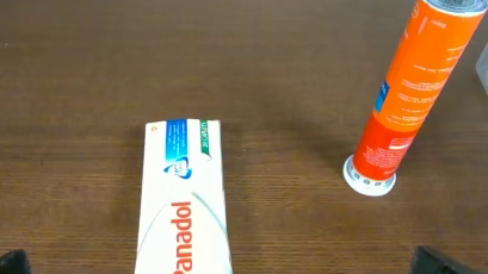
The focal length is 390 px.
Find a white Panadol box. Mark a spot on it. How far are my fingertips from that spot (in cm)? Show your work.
Where the fingertips would meet: at (220, 269), depth ≈ 9.5 cm
White Panadol box: at (184, 273), depth ≈ 19.9 cm
Ahead = object depth - fingertip depth = 19.9 - 9.5 = 10.4 cm
Right of the fingertips ≈ -2.0 cm
Down from the fingertips ≈ 3.8 cm
Distance = sqrt(ahead^2 + right^2 + down^2) = sqrt(10.4^2 + (-2.0)^2 + 3.8^2) = 11.3 cm
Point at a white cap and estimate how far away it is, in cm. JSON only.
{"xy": [372, 187], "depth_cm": 25.7}
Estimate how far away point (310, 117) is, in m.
0.309
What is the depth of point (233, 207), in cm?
25.5
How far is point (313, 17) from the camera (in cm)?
40.5
